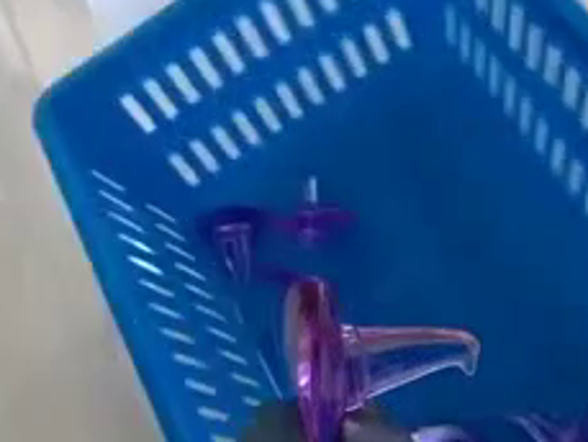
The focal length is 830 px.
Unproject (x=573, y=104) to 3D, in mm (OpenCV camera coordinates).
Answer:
(61, -25, 189)

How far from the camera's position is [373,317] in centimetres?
21.9

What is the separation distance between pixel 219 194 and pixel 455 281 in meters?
0.074

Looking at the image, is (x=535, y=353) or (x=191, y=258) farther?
(x=191, y=258)

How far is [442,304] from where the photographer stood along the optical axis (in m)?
0.214

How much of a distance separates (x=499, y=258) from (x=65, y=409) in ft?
0.425

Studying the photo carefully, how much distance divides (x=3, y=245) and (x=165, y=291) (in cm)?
9.8

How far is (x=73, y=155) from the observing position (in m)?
0.203

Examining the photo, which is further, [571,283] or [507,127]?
[507,127]

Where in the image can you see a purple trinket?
(319, 355)

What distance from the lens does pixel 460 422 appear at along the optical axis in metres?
0.199

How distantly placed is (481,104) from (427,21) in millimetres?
27

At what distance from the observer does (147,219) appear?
221 mm

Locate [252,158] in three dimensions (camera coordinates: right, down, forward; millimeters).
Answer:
(-12, -18, 245)

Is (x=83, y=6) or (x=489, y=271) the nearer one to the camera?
(x=489, y=271)

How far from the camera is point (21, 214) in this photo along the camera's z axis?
275 millimetres

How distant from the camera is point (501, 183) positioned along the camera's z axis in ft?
0.726

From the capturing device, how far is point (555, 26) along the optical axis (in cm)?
18.0
